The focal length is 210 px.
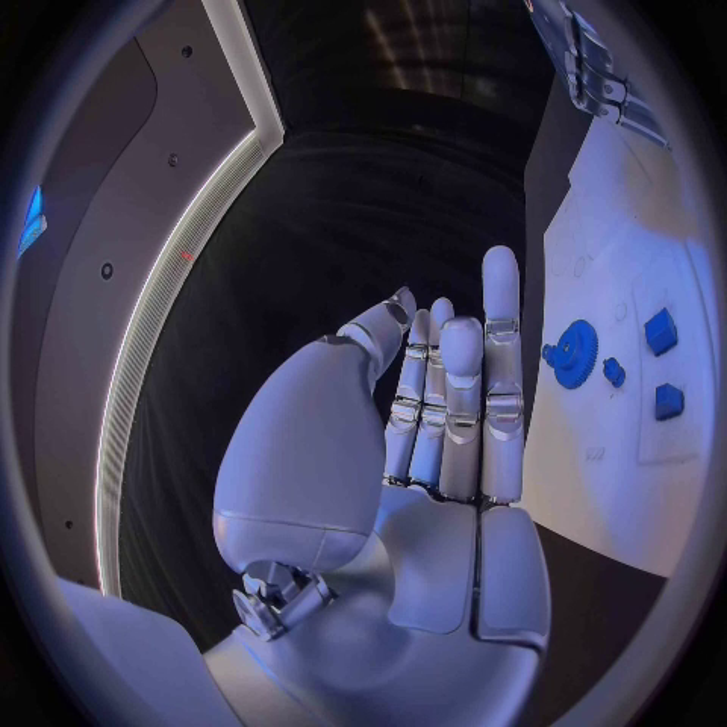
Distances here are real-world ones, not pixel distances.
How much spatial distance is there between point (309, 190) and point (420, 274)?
0.673 meters

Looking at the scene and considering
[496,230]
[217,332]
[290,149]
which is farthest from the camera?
[290,149]

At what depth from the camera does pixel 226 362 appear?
28.47 inches

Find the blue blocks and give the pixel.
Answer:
(661, 330)

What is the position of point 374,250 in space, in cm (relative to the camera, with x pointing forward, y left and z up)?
(67.5, -3.2, 31.6)

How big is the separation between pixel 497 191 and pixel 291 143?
1312mm

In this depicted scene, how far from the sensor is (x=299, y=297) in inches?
27.63

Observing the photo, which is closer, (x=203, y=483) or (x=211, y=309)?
(x=203, y=483)

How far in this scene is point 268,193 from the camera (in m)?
0.932

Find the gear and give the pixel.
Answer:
(571, 355)

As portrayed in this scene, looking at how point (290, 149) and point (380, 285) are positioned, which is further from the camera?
point (290, 149)

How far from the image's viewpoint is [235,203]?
3.321 ft

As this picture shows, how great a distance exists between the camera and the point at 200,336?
2.624 feet

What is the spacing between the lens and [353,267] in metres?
0.678

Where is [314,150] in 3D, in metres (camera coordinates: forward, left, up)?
(0.941, 0.304, 1.009)

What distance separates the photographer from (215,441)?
2.171ft

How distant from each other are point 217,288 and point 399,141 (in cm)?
110.0

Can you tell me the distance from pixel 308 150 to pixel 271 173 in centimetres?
25.3

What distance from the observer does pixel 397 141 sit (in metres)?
0.808
